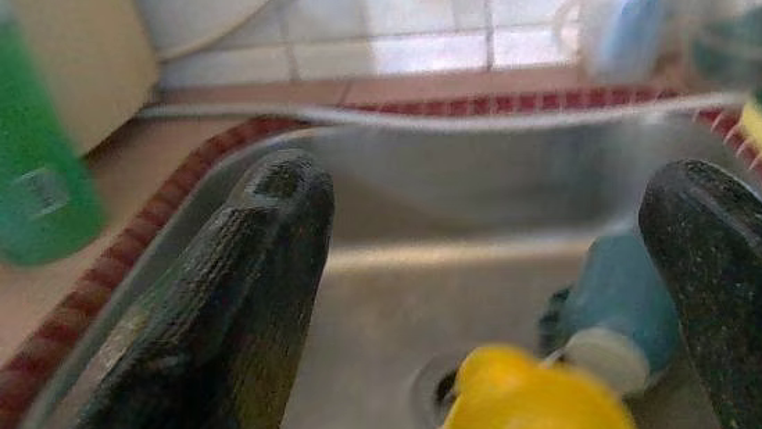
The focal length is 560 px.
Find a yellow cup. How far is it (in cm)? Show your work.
Location: (540, 419)
Opposite edges: (449, 412), (628, 412)
Apparent span = 628 − 449 = 179 px
Real span ≈ 10.1 cm
Distance = focal length × real span ÷ apparent span = 560 × 10.1 ÷ 179 = 31.6 cm
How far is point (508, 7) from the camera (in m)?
0.50
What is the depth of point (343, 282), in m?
0.50
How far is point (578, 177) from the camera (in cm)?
47.2
